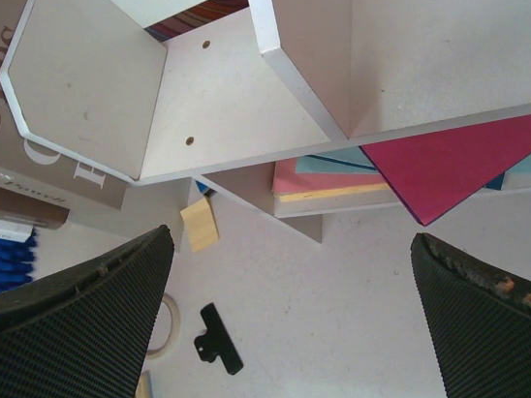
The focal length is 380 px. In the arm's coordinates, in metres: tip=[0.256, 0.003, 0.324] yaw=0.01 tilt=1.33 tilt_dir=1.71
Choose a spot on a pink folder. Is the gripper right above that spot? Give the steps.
Pink folder: at (433, 170)
Spot straight below the gripper: (432, 319)
Gap right in the image ≈ 0.038 m
Gap up in the image ≈ 0.105 m
Image right, in the arm's axes = (cos(yaw), sin(yaw)) = (cos(0.01), sin(0.01)) = (1.000, 0.010)
Image up, in the arm's axes = (-sin(yaw), cos(yaw)) = (-0.010, 1.000)
Move = gap right × image right + gap up × image up = 0.038 × (1.000, 0.010) + 0.105 × (-0.010, 1.000) = (0.037, 0.105) m
Goal = tip + move = (0.256, 0.003) + (0.037, 0.105) = (0.293, 0.108) m
Length of the move = √(0.037² + 0.105²) = 0.111 m
Lined up (within 0.02 m)? 0.111 ≥ 0.02, so no
